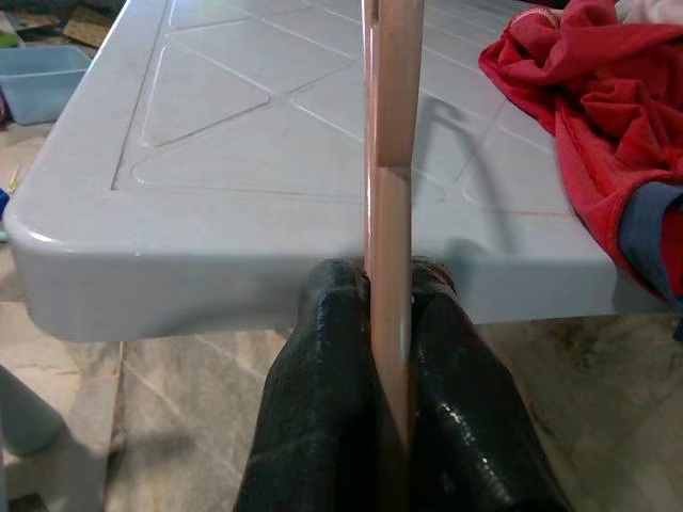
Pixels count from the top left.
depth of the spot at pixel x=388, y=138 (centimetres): 7.9
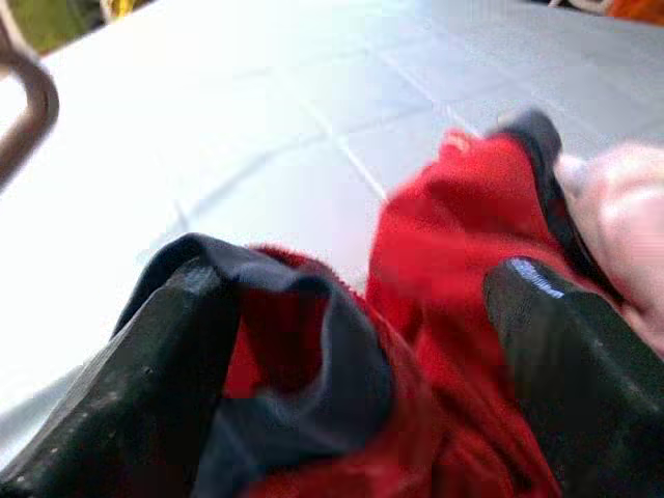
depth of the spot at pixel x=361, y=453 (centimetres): 10.1
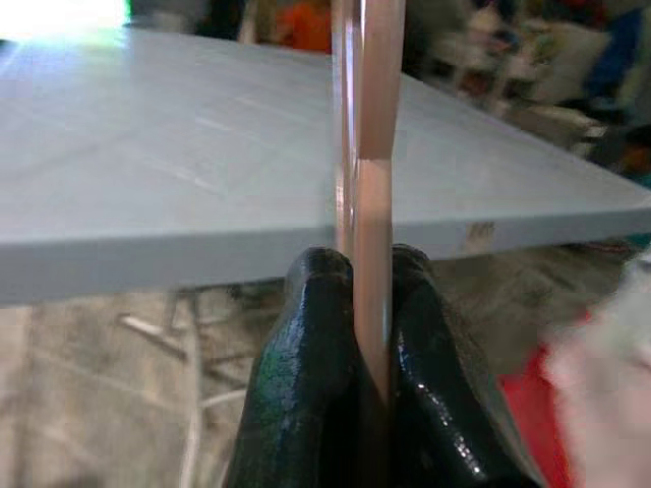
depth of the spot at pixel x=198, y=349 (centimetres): 75.7
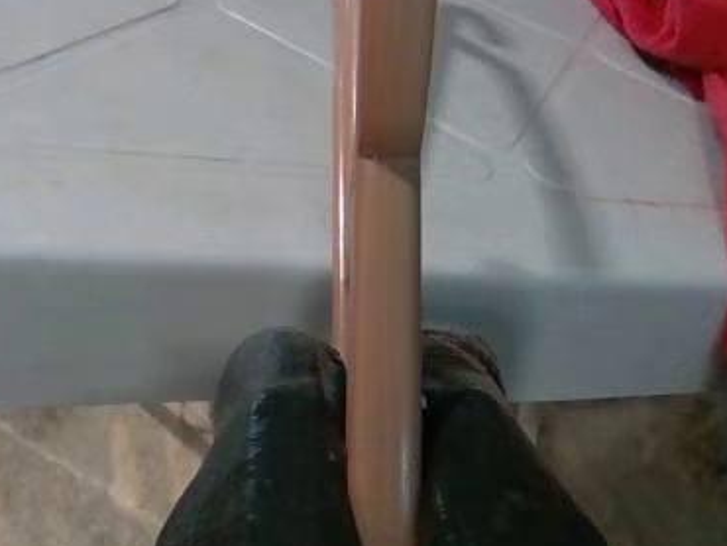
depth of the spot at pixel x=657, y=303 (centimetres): 18.7
